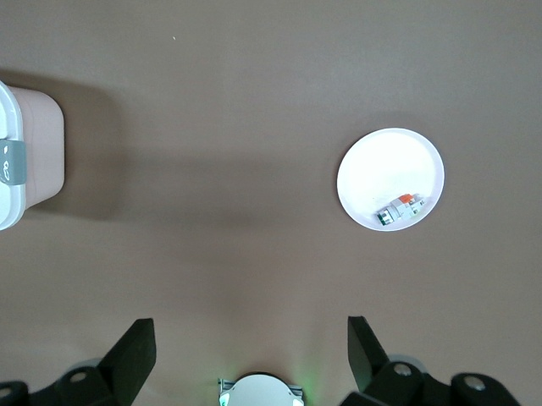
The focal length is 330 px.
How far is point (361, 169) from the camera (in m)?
0.58
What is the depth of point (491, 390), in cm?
9.1
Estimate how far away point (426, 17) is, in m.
0.52
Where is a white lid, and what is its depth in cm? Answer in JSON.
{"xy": [12, 194], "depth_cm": 47.7}
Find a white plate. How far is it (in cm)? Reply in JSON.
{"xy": [394, 162], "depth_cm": 58.0}
